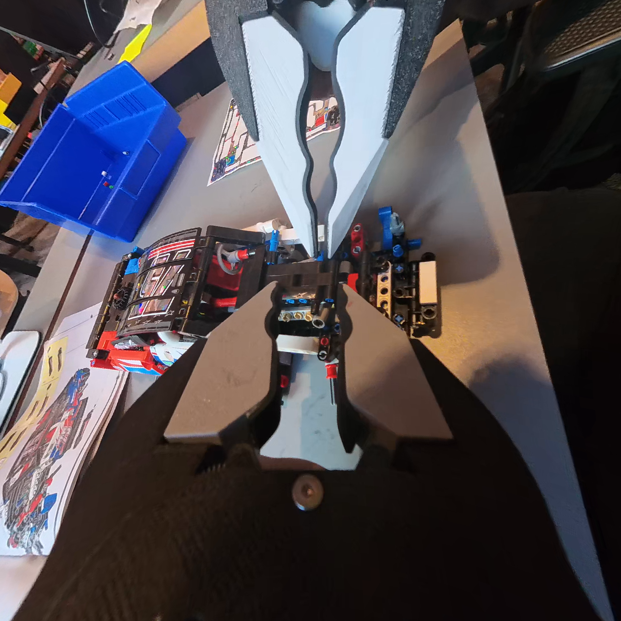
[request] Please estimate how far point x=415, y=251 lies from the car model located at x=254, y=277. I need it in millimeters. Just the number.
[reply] 108
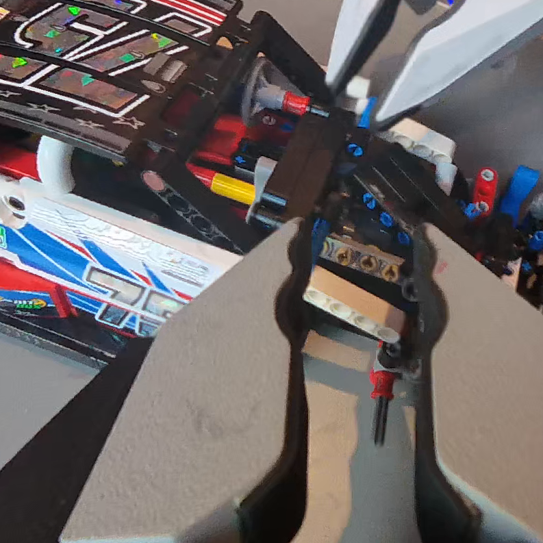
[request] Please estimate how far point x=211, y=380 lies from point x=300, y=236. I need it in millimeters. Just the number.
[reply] 47
